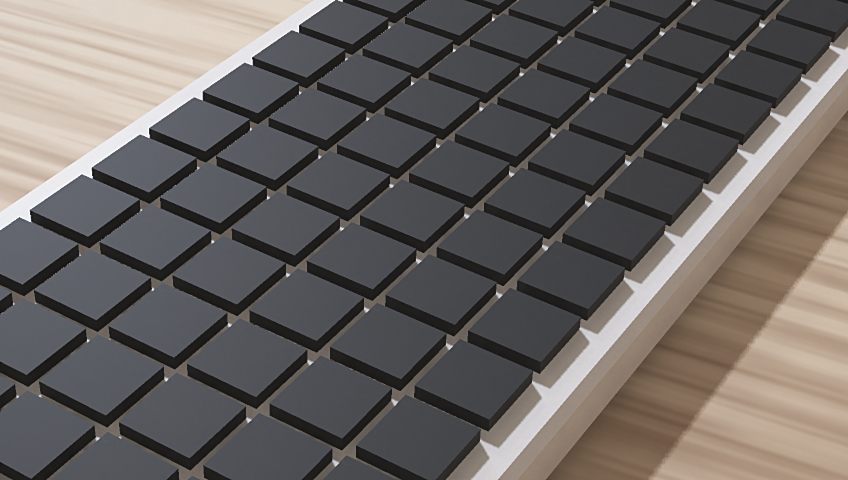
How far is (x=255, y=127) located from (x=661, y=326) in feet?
0.335

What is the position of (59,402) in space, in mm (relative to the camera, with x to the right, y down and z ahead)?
(-66, 30, 299)

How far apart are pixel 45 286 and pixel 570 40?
5.90 inches

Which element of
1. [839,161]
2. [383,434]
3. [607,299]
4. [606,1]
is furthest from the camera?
[606,1]

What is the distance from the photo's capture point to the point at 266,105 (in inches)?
14.79

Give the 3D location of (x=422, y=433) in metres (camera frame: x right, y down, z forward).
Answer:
(0.000, 0.034, 0.292)

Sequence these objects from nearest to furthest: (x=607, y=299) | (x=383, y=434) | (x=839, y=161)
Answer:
1. (x=383, y=434)
2. (x=607, y=299)
3. (x=839, y=161)

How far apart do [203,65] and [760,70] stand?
140 millimetres

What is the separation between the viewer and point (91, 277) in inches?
12.73

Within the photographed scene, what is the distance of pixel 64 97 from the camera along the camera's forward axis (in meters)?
0.407

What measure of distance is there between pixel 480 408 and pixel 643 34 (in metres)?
0.144

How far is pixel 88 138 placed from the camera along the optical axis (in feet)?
1.289

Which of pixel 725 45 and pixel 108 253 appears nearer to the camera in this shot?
pixel 108 253

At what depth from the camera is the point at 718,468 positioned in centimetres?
31.1

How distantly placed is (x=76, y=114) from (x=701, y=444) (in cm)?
17.7

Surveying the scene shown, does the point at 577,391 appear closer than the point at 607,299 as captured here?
Yes

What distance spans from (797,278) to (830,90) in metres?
0.060

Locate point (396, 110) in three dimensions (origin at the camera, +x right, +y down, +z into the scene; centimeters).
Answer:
(-0.6, -3.0, 37.6)

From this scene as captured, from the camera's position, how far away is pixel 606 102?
38.2 cm

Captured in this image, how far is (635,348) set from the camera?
0.324 meters

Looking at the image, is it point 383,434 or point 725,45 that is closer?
point 383,434

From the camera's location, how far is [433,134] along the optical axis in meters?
0.369

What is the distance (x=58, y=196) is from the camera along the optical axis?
34.5 centimetres
